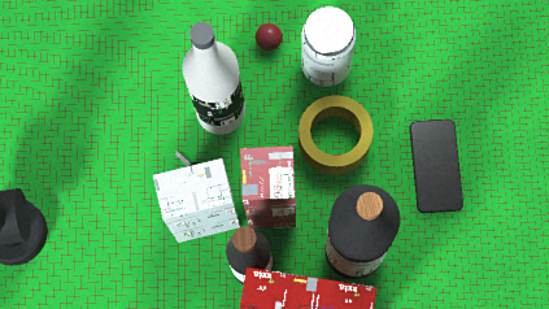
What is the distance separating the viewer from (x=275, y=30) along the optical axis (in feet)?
4.767

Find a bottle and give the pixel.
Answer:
[248,252]

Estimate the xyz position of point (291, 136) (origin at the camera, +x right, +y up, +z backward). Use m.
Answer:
(0.026, 0.027, -1.447)

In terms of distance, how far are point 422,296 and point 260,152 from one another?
34.5 cm

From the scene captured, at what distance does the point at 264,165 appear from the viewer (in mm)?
1237

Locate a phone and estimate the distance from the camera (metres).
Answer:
(436, 166), 1.420 metres

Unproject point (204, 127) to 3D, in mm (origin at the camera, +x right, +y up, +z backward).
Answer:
(-108, 41, -1450)

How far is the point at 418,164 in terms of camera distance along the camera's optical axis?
1.422 m

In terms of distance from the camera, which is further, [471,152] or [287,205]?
[471,152]

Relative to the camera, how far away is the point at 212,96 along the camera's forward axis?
1.284m

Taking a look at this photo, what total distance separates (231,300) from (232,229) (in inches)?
4.22

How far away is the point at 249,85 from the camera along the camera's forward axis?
147.2 cm

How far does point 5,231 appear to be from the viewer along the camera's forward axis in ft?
4.208

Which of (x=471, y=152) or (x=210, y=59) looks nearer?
(x=210, y=59)

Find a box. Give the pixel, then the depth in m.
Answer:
(306,307), 1.169 m

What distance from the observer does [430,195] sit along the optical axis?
55.45 inches

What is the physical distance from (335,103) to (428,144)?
158mm

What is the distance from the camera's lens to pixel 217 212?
4.198ft

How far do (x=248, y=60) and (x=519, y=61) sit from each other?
42.3 cm
